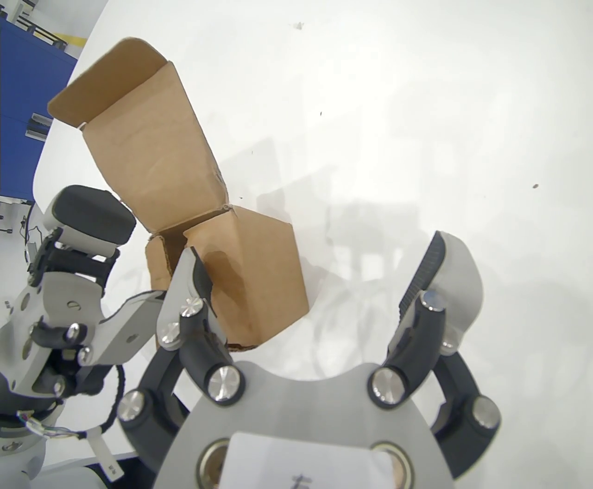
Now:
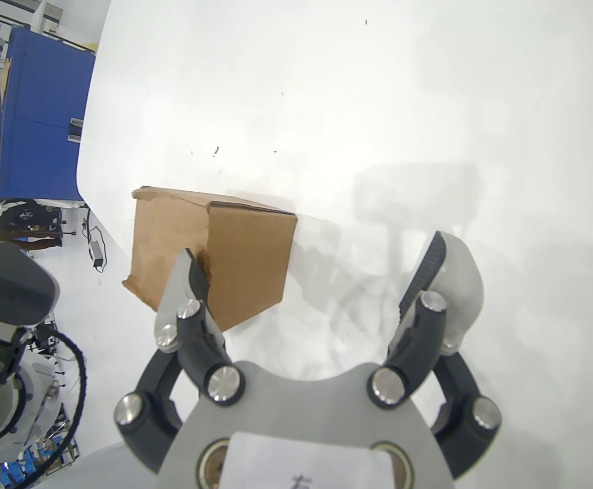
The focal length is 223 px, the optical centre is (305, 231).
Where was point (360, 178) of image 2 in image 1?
[305, 227]
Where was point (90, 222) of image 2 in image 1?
[30, 221]
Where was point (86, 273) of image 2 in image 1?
[19, 276]
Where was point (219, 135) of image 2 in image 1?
hidden
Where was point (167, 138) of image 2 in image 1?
hidden
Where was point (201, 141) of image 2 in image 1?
hidden
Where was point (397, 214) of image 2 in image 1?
[330, 258]
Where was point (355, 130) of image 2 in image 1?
[304, 190]
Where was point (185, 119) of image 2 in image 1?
hidden
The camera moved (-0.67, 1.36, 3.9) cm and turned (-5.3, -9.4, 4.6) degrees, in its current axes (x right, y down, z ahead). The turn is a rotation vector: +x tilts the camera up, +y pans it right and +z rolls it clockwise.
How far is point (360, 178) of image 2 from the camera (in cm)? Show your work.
Match in image 1: (305, 227)
Lens distortion: small
Corrected for the turn = (305, 227) rotated by (5.3, 9.4, -4.6) degrees = (341, 205)
Disparity in y = 205 - 178 = 27 px
Pixels from centre = 205 - 231 = -26 px
Depth = (focal length * move down - pixels from centre * move ahead) / disparity = (223 * 1.36 - (-26) * 3.9) / 27 = (303.28 - (-101.4)) / 27 = 404.68 / 27 = 15.0 cm
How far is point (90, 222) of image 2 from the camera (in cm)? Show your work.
Match in image 1: (30, 221)
Lens distortion: too large to triangulate
Depth: about 226.4 cm
